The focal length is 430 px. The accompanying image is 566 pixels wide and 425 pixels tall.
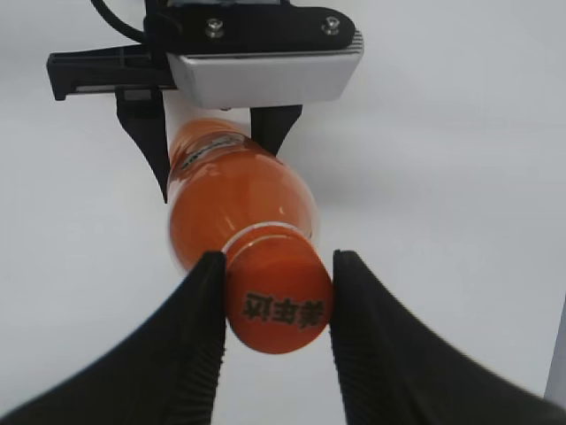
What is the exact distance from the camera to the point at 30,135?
0.304m

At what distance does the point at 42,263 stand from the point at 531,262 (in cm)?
42.6

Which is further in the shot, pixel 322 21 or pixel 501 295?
pixel 501 295

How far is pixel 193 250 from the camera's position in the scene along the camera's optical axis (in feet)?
0.454

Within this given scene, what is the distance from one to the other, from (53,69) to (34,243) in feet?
0.511

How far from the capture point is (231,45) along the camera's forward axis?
0.155 meters

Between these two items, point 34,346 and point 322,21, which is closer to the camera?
point 322,21

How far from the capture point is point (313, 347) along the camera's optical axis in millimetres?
391

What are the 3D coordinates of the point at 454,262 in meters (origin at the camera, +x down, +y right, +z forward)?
(0.061, 0.155, 0.401)

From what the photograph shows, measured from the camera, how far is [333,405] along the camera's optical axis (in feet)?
1.340

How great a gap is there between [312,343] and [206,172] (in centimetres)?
27.9

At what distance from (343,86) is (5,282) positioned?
291mm

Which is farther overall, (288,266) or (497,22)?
(497,22)

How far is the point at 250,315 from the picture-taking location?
107mm

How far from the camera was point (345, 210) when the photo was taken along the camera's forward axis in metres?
0.367

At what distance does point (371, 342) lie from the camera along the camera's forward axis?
0.256ft

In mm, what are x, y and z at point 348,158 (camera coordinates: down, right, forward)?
(-31, 52, 357)

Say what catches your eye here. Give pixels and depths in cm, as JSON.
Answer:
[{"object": "cap", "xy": [276, 304], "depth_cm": 10.7}, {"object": "table", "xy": [442, 177], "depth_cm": 37.9}, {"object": "meinianda bottle", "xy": [232, 197], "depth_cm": 14.0}]
